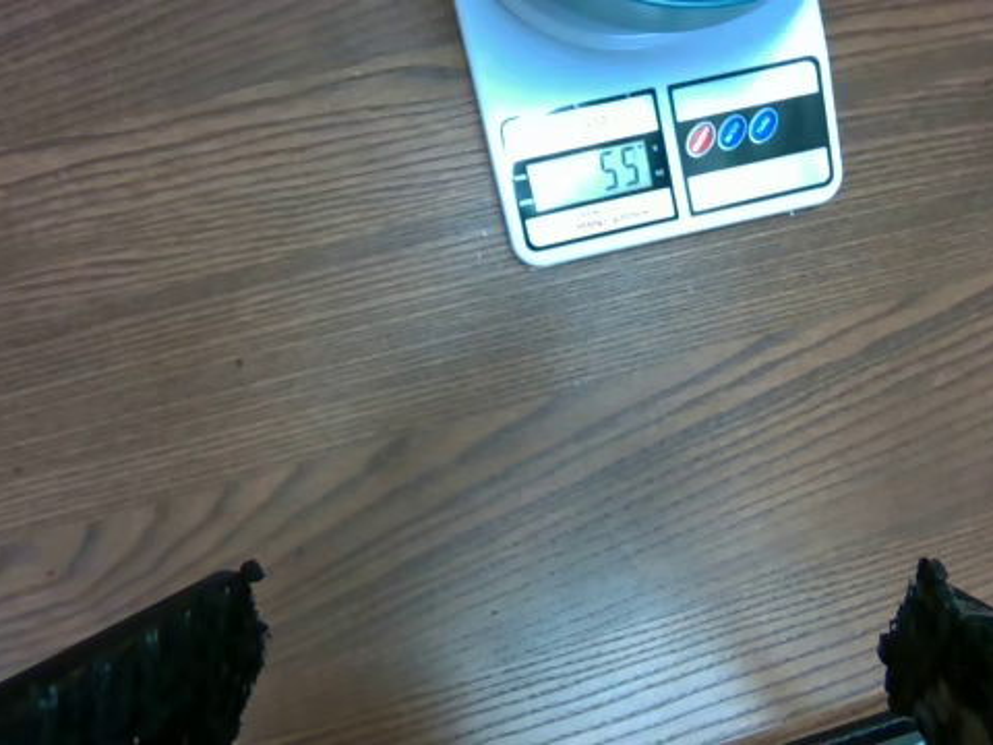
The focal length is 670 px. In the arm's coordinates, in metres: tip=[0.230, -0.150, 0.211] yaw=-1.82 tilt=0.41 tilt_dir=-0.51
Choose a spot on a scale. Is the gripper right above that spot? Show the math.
Scale: pixel (663, 137)
Where the gripper would land: (536, 416)
Error right in the image ≈ 0.054 m
Error up in the image ≈ 0.124 m
Image right, in the arm's axes = (cos(yaw), sin(yaw)) = (cos(-1.82), sin(-1.82)) = (-0.247, -0.969)
Image up, in the arm's axes = (-sin(yaw), cos(yaw)) = (0.969, -0.247)
Move = error right * image right + error up * image up = 0.054 * (-0.247, -0.969) + 0.124 * (0.969, -0.247) = (0.107, -0.083) m
Goal = tip + move = (0.230, -0.150) + (0.107, -0.083) = (0.337, -0.233) m
Distance to move = sqrt(0.107^2 + (-0.083)^2) = 0.135 m
Lined up (within 0.02 m)? 0.135 >= 0.02, so no
